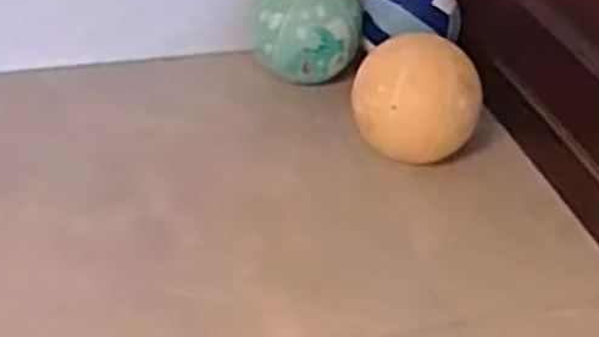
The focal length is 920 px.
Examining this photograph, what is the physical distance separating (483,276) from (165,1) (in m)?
1.031

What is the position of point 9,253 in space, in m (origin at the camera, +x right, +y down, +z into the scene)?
(-0.413, 0.120, 1.343)

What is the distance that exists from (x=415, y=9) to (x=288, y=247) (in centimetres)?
54.4

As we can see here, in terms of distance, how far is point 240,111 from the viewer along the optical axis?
5.394 feet

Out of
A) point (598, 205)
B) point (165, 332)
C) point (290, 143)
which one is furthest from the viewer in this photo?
point (290, 143)

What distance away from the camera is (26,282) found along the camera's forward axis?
1.295 meters

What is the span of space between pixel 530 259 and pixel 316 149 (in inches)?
15.81

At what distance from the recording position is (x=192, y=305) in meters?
1.298

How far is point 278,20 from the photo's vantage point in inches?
64.58

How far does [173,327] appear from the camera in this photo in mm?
1267

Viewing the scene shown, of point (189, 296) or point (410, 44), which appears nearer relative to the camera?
point (189, 296)

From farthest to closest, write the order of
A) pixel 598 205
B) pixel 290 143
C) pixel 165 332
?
pixel 290 143 > pixel 598 205 > pixel 165 332

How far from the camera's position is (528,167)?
1550 millimetres

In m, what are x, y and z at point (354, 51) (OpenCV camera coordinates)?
(0.101, -0.214, 1.680)

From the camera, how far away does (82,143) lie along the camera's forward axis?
159.9 centimetres

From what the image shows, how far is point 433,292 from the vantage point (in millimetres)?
1379

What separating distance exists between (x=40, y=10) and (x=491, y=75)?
0.946m

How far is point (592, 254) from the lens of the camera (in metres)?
1.409

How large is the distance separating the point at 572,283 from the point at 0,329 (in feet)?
2.672

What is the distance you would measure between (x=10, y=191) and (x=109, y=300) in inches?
12.70

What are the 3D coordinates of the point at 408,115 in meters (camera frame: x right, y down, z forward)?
(0.170, -0.083, 1.435)

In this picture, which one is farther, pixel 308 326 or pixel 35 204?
pixel 35 204

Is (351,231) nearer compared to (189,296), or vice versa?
(189,296)
